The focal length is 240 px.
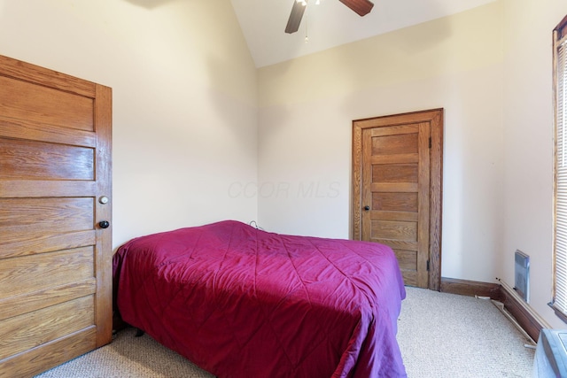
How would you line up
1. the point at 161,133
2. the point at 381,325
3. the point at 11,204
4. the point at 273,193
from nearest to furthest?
1. the point at 381,325
2. the point at 11,204
3. the point at 161,133
4. the point at 273,193

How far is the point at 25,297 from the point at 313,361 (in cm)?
171

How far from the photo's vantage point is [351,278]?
1395 millimetres

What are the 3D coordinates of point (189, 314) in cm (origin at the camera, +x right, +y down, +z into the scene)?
(-59, 79, 151)

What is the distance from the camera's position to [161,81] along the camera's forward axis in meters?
2.43

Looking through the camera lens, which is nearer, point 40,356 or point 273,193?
point 40,356

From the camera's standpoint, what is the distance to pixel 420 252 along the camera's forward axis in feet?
9.28

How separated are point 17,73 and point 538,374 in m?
3.00

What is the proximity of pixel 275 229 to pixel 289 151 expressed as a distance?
122 centimetres

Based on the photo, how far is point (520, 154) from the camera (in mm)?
2135

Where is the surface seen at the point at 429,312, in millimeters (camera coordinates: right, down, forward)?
(1380, 1166, 2273)

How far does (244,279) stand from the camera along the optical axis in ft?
4.70

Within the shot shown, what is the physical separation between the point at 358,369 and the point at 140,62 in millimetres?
2832

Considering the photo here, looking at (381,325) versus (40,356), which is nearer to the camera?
(381,325)

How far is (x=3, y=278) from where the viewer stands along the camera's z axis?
1358mm

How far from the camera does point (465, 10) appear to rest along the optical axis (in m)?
2.62

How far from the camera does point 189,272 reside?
1621 millimetres

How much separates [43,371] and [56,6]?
248 cm

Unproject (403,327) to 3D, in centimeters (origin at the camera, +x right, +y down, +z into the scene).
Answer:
(102, 117, 203)

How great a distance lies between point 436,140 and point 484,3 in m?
1.47

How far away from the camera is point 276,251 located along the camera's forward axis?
6.79ft

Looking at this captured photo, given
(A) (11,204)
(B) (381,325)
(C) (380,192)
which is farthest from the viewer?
(C) (380,192)

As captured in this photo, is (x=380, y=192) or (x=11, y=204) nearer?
(x=11, y=204)
